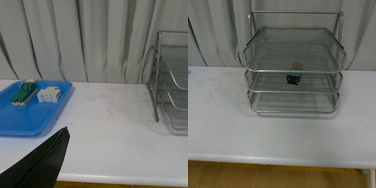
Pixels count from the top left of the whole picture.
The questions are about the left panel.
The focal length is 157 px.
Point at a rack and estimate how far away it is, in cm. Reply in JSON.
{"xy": [158, 78], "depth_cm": 51.4}
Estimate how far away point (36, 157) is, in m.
0.071
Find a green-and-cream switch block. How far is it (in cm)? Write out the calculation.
Location: (24, 94)
Endpoints: (14, 105), (34, 82)
Apparent size = sqrt((34 - 14)**2 + (105 - 82)**2) = 30 px
Physical size ~ 12.5 cm
Depth = focal length * physical size / apparent size = 157 * 12.5 / 30 = 65.4 cm
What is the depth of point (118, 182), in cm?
34.9
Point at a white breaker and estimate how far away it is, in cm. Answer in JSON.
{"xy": [49, 94], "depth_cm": 59.5}
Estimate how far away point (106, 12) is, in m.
0.572
